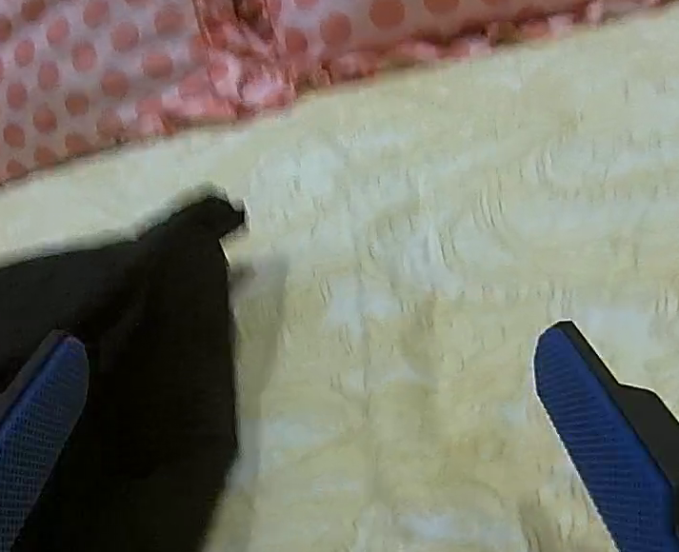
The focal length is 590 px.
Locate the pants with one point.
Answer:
(122, 341)

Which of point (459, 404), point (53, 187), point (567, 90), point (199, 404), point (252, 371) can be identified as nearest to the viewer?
point (459, 404)

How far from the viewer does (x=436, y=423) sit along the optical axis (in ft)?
0.551

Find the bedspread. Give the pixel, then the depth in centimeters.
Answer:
(646, 237), 19.5 centimeters

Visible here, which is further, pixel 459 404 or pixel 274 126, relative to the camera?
pixel 274 126

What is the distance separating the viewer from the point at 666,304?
0.555 ft

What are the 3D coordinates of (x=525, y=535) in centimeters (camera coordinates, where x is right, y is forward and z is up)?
(4.5, 13.0, -6.5)

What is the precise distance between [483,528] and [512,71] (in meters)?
0.306

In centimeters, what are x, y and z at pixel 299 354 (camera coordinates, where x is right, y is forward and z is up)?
(-1.4, 21.4, -2.9)

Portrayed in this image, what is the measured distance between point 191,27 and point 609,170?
0.388m

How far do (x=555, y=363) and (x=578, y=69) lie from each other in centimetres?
28.1

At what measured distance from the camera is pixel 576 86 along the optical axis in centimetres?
30.9

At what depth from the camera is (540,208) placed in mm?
231

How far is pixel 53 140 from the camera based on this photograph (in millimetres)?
505

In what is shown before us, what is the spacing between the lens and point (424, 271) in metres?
0.228

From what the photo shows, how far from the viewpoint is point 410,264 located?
0.772ft

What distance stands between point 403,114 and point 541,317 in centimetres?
21.0

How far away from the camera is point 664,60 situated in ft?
0.978

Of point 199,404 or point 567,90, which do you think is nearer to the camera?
point 199,404
